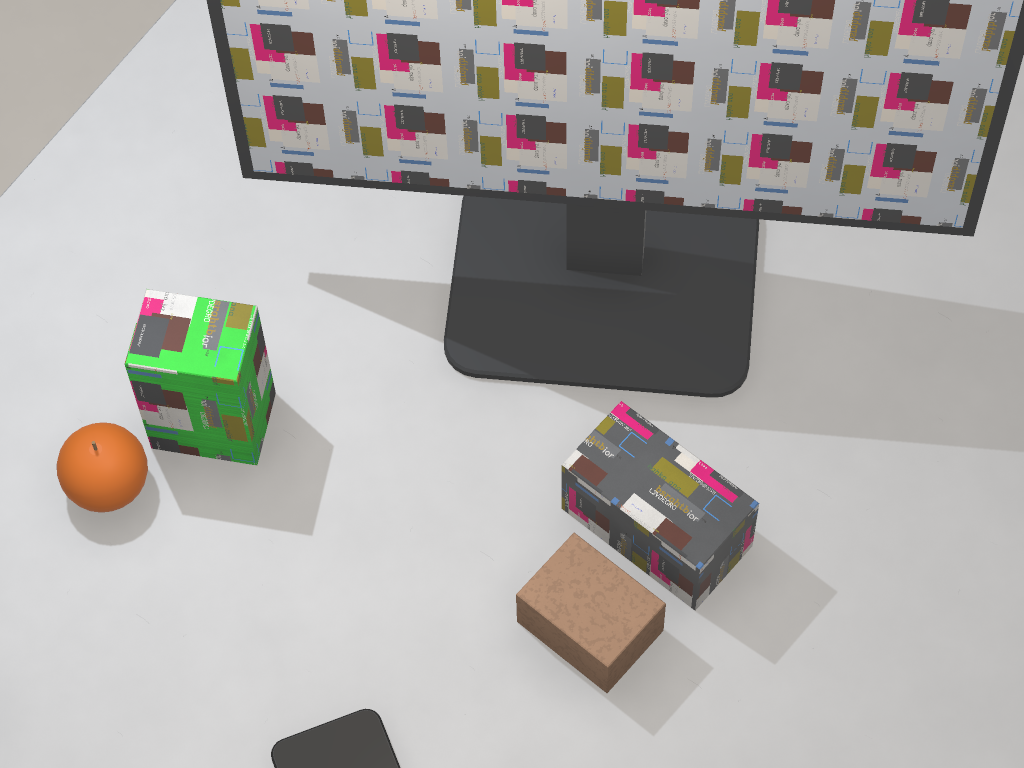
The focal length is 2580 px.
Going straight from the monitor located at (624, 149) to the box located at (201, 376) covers 1 ft.
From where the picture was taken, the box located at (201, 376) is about 6 ft away.
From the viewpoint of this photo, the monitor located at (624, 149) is 6 ft away.
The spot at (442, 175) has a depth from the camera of 6 ft.
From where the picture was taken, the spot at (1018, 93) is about 6 ft away.
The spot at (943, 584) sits 6 ft from the camera.
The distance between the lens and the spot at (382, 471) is 6 ft.
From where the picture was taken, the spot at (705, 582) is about 6 ft away.
